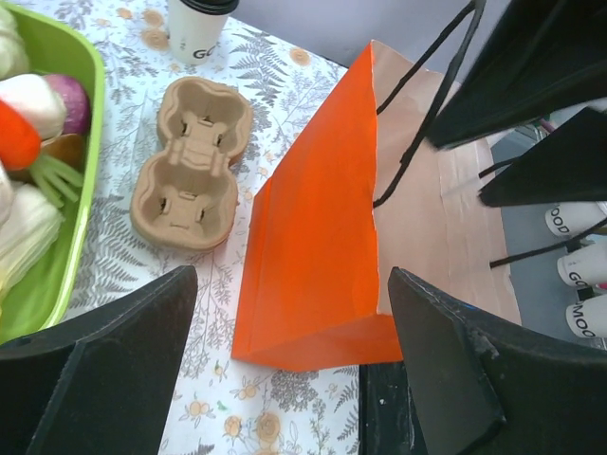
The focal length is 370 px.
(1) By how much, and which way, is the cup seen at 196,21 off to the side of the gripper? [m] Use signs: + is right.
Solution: -0.126
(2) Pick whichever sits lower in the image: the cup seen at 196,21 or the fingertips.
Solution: The fingertips.
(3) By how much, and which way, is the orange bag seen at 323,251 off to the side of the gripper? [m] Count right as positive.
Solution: 0.020
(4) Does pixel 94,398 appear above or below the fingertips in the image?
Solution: Below.
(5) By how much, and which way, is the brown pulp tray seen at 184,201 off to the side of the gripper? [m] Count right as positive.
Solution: -0.130
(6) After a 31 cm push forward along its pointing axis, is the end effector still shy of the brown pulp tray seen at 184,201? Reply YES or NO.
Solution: NO.
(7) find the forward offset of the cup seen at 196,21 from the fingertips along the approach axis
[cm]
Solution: 41.5
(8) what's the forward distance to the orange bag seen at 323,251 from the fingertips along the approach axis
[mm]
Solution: 75
